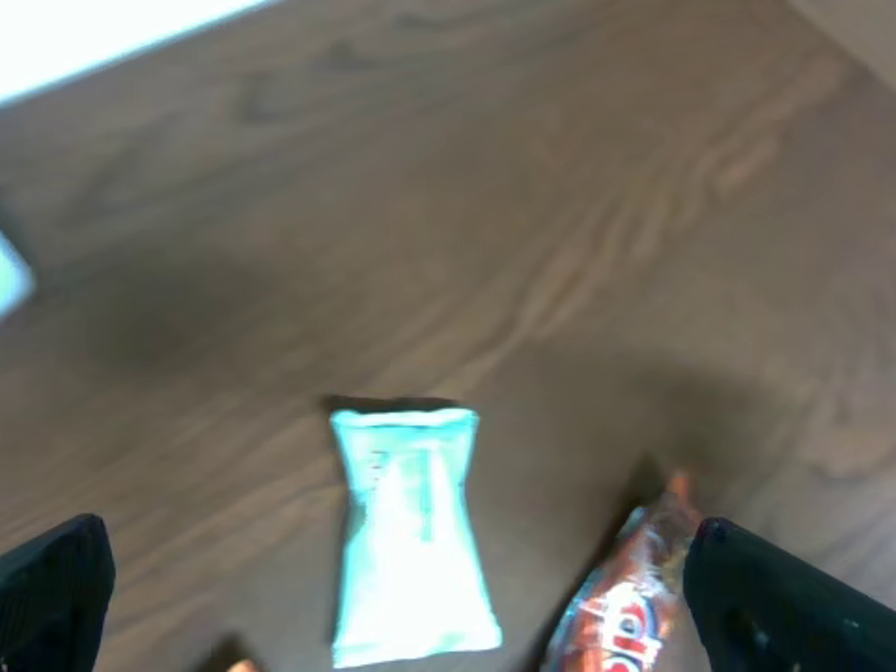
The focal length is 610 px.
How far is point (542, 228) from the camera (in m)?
0.440
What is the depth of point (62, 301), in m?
0.357
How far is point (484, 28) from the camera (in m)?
0.509
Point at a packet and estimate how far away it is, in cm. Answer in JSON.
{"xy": [620, 615], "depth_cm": 32.7}
